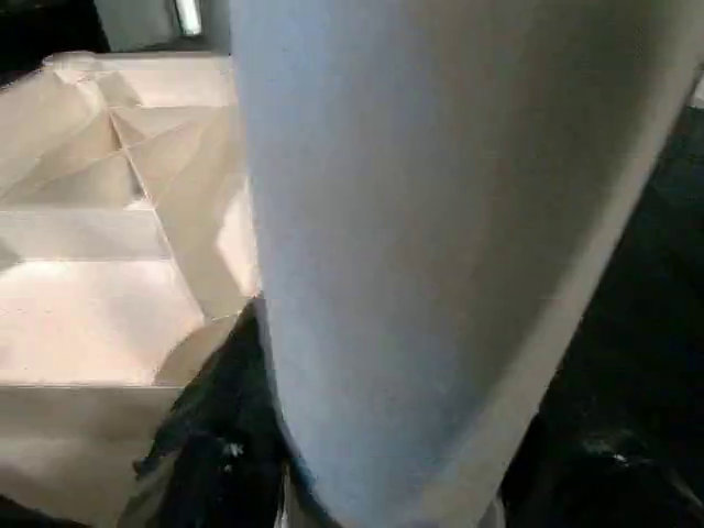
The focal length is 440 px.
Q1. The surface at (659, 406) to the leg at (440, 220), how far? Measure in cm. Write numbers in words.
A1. twenty centimetres

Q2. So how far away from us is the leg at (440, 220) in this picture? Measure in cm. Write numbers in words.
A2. four centimetres

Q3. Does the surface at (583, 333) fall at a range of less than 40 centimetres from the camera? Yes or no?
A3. yes

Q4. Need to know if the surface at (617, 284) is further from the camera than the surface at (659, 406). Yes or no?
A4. yes

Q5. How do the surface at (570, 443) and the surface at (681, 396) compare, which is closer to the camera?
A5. the surface at (570, 443)

